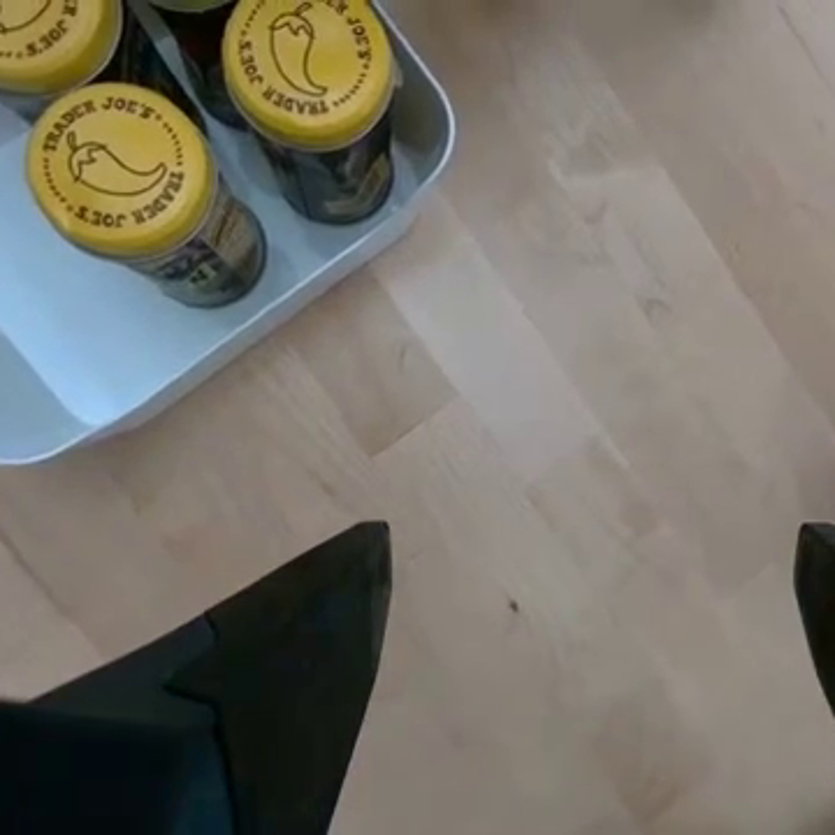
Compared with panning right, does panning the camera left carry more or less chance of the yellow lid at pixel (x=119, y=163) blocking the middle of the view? more
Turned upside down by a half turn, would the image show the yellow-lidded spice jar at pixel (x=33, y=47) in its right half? yes
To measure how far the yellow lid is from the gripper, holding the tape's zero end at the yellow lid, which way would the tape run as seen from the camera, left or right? right
